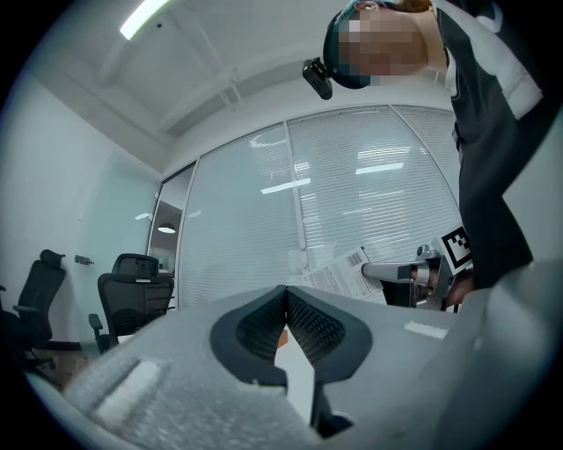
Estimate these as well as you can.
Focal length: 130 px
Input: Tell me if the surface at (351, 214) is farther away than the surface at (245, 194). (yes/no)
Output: no
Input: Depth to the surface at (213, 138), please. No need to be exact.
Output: around 143 centimeters
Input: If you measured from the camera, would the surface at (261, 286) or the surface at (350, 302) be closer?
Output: the surface at (350, 302)
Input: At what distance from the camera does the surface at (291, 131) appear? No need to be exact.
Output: around 107 centimeters
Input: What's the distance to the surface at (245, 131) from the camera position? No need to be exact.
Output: around 122 centimeters
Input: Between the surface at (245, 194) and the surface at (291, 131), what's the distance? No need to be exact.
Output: around 72 centimeters
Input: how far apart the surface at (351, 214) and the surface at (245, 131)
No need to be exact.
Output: around 131 centimeters
